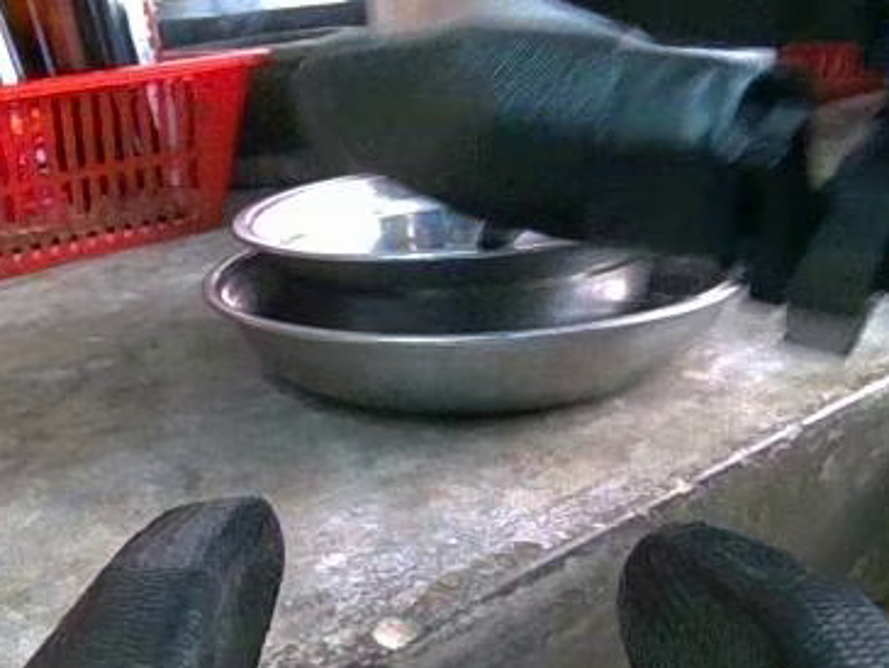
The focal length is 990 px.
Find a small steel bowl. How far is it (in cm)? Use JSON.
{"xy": [563, 340], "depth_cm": 23.2}
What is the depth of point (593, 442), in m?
0.24
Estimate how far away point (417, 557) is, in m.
0.20
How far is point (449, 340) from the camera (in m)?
0.23
